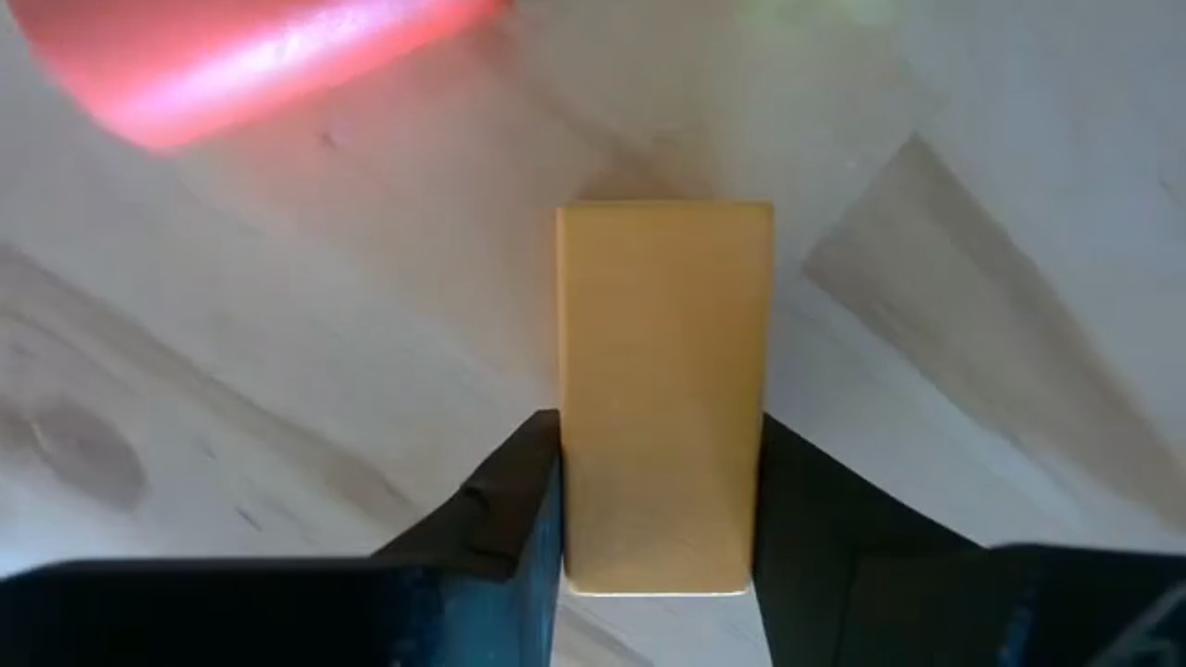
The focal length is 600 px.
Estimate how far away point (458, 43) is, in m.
0.101
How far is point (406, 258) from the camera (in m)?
0.110
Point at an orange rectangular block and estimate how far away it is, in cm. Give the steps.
Pixel: (666, 393)
Edge pixels: (664, 201), (664, 595)
Span in the image = 595 − 201 = 394 px
Real span ≈ 5.8 cm
Distance = focal length × real span / span in the image = 600 × 5.8 / 394 = 8.8 cm
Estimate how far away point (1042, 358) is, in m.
0.114
